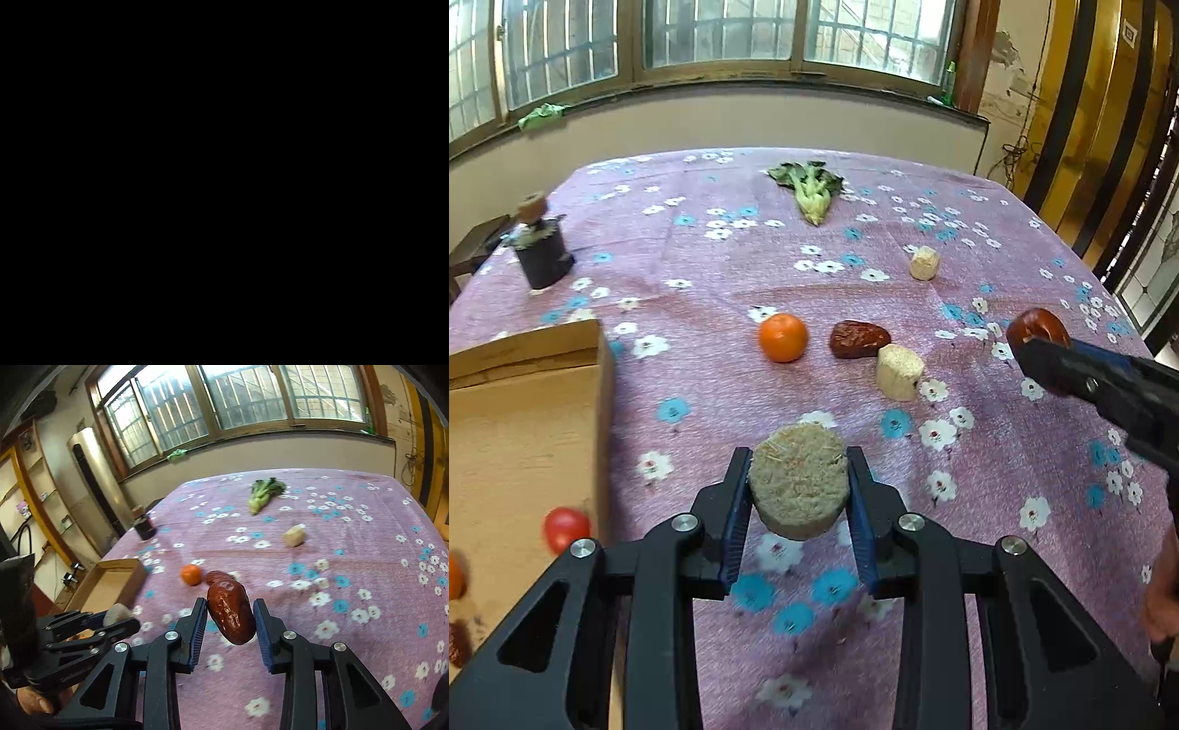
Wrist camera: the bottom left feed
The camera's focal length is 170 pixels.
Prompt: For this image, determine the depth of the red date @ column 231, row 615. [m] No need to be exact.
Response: 0.10

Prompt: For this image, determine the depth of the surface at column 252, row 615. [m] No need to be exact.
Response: 0.11

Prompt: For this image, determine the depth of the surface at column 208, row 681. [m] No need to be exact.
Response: 0.16

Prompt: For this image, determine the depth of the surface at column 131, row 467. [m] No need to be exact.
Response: 1.71

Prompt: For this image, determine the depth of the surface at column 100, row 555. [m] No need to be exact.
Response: 1.76

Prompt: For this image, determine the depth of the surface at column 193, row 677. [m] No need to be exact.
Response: 0.16

